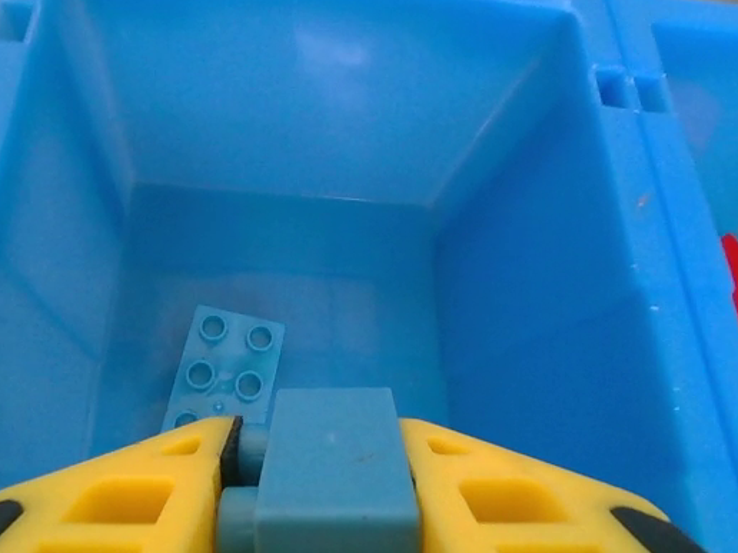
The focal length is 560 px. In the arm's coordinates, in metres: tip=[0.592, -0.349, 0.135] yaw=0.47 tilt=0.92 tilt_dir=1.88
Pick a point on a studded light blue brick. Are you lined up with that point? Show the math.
Studded light blue brick: pixel (329, 500)
Where the gripper would land if lowered vertically: (313, 445)
Gap right in the picture ≈ -0.003 m
Gap up in the picture ≈ -0.008 m
Picture right, in the arm's axes = (cos(yaw), sin(yaw)) = (cos(0.47), sin(0.47)) = (0.892, 0.453)
Picture up, in the arm's axes = (-sin(yaw), cos(yaw)) = (-0.453, 0.892)
Move = gap right * picture right + gap up * picture up = -0.003 * (0.892, 0.453) + (-0.008) * (-0.453, 0.892) = (0.001, -0.008) m
Target = tip + move = (0.592, -0.349) + (0.001, -0.008) = (0.593, -0.357) m
Distance to move = sqrt(0.001^2 + (-0.008)^2) = 0.008 m
Lined up (within 0.02 m)? 0.008 < 0.02, so yes
